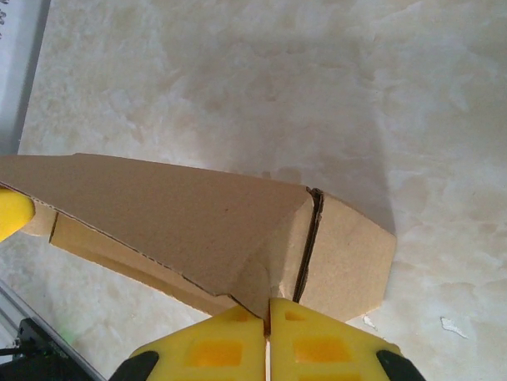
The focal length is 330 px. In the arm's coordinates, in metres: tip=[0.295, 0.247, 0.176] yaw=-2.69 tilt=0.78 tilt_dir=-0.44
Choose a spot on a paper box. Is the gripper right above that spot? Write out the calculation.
Paper box: pixel (208, 231)
Spot straight below the gripper: (334, 290)
Error right in the picture ~ -0.016 m
Error up in the picture ~ 0.024 m
Picture right, in the arm's axes = (cos(yaw), sin(yaw)) = (cos(-2.69), sin(-2.69)) = (-0.900, -0.436)
Picture up, in the arm's axes = (-sin(yaw), cos(yaw)) = (0.436, -0.900)
Move = error right * picture right + error up * picture up = -0.016 * (-0.900, -0.436) + 0.024 * (0.436, -0.900) = (0.025, -0.015) m
New position = tip + move = (0.295, 0.247) + (0.025, -0.015) = (0.320, 0.232) m
Length of the move = sqrt(0.025**2 + (-0.015)**2) = 0.029 m
Lined up (within 0.02 m)? 0.029 >= 0.02, so no
